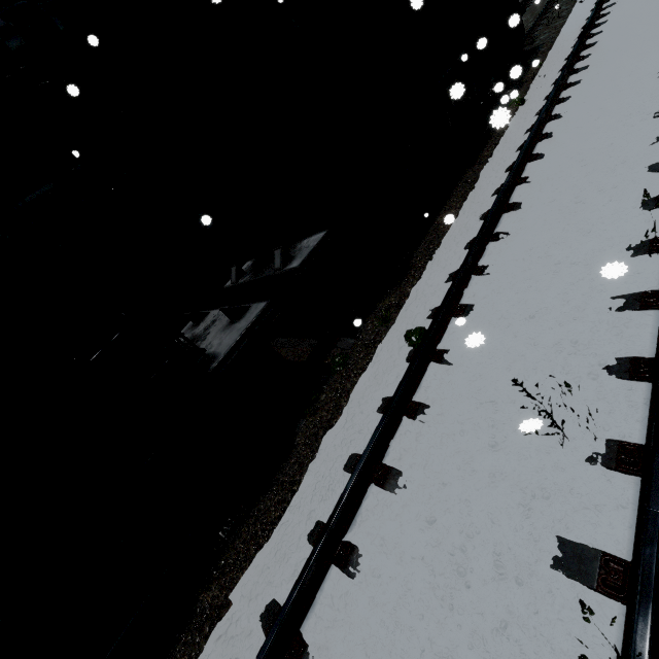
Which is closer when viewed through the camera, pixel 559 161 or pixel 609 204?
pixel 609 204

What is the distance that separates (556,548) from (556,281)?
106 inches

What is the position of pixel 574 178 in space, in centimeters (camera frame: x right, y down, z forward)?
(359, -221, 484)

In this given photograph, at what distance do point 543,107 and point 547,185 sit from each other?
3023mm

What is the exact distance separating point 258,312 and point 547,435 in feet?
11.0

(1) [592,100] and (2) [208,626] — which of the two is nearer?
(2) [208,626]

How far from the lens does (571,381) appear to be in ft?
9.25

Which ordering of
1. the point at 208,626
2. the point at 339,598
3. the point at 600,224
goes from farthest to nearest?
the point at 600,224
the point at 208,626
the point at 339,598

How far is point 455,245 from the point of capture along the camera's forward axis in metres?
5.54

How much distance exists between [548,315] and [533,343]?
0.39 meters

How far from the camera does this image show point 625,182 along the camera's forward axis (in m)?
4.14

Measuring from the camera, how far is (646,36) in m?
6.71

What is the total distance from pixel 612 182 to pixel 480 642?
17.1 feet

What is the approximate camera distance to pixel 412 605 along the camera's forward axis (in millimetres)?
2416

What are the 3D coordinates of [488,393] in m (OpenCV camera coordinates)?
(1.56, 0.63, 3.24)

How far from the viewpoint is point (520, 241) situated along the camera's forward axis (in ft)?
14.9

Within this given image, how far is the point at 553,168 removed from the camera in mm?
5328

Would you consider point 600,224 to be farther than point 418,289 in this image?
No

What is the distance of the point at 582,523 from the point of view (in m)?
2.17

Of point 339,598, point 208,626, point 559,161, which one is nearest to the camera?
point 339,598

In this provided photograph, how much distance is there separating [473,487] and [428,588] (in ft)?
2.67

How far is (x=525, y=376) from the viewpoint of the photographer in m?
3.12

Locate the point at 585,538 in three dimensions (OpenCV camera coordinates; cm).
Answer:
(164, 133, 211)
